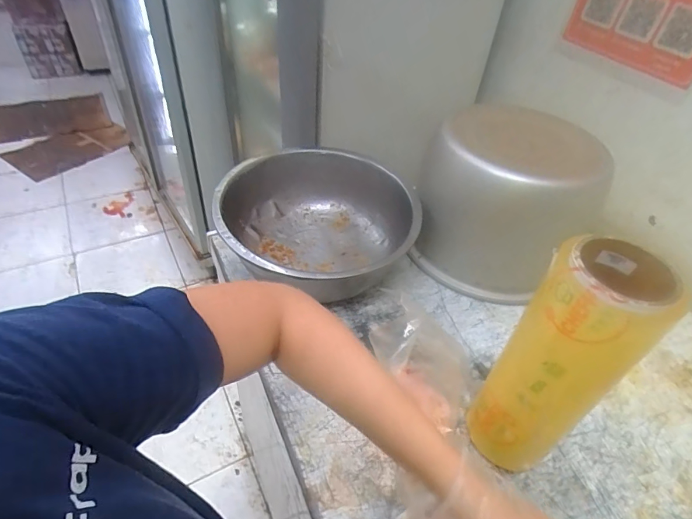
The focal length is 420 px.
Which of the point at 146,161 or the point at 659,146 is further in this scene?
the point at 146,161

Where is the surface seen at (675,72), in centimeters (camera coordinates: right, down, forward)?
(61.9, -35.1, 79.1)

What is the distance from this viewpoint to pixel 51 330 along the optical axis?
22.7cm

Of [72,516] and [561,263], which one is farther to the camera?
[561,263]

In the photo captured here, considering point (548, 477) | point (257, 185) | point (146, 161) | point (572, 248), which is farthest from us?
point (146, 161)

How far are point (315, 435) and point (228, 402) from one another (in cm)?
101.3

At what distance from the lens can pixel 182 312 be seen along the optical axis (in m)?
0.293

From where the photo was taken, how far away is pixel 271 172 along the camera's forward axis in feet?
2.661

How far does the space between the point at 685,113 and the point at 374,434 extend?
0.858 m

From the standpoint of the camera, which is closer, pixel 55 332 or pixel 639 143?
pixel 55 332

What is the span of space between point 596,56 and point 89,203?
2.588 meters

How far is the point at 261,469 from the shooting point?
136.5cm

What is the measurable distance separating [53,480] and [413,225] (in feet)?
1.830

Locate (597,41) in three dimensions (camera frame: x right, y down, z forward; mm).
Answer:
(539, -467, 904)

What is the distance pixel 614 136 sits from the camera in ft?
2.928

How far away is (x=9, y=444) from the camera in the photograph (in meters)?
0.188

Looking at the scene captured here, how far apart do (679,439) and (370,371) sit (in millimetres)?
539

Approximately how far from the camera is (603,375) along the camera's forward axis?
0.399 metres

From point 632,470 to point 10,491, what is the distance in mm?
668

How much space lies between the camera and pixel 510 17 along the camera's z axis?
3.404 ft

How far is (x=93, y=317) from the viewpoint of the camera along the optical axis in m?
0.248

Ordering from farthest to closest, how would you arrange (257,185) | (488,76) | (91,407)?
(488,76)
(257,185)
(91,407)

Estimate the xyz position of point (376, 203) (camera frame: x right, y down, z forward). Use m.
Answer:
(0.061, -0.113, 0.844)
